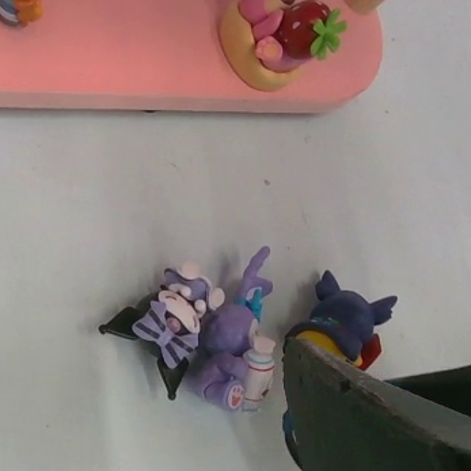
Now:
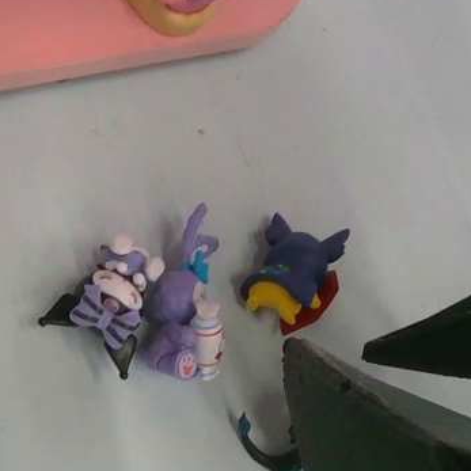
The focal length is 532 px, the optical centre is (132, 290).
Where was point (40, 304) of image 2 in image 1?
[102, 313]
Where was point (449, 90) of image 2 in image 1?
out of view
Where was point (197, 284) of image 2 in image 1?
[253, 320]
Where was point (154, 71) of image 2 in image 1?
[232, 119]
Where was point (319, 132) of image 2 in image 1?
[373, 203]
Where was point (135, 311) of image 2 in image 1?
[194, 334]
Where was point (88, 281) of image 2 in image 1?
[154, 298]
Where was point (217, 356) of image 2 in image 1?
[263, 393]
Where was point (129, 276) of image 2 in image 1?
[191, 301]
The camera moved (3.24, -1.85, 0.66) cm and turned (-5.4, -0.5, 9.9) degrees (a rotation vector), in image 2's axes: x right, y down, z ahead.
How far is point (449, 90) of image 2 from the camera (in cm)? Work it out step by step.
In image 1: out of view, so can't triangulate
Depth ≈ 44.5 cm
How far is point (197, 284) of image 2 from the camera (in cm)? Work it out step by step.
In image 1: (253, 320)
Lens distortion: small
With the camera's turn undone = (253, 320) rotated by (5.4, 0.5, -9.9) degrees = (257, 248)
Shift in x = 257 - 197 = 60 px
Pixels from centre = 257 - 132 = 125 px
Depth = (focal length × move right - pixels from centre × move ahead) / shift = (532 × 3.24 - 125 × 0.66) / 60 = (1723.68 - 82.5) / 60 = 1641.18 / 60 = 27.4 cm
